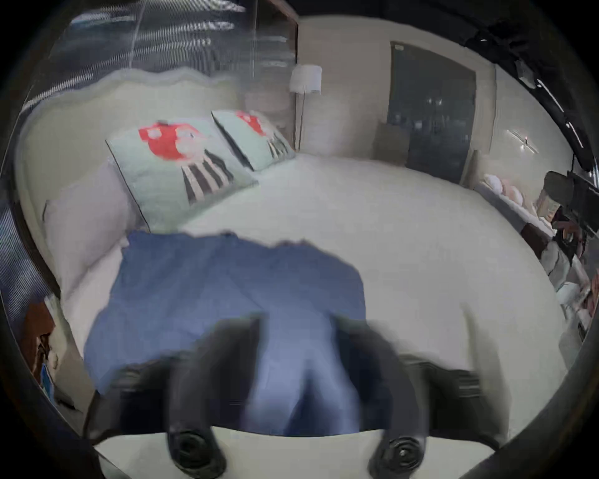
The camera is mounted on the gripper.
**How far off is pixel (302, 142) from pixel (267, 176), in cm?**
about 214.0 cm

**How far off is pixel (399, 339) from pixel (375, 244), in cm?**
about 20.7 cm

**How far off is pixel (284, 149) from pixel (428, 333), in cm?**
about 98.1 cm

**Answer this for the image: pixel (428, 333) closer to the camera than pixel (284, 149)?**
yes

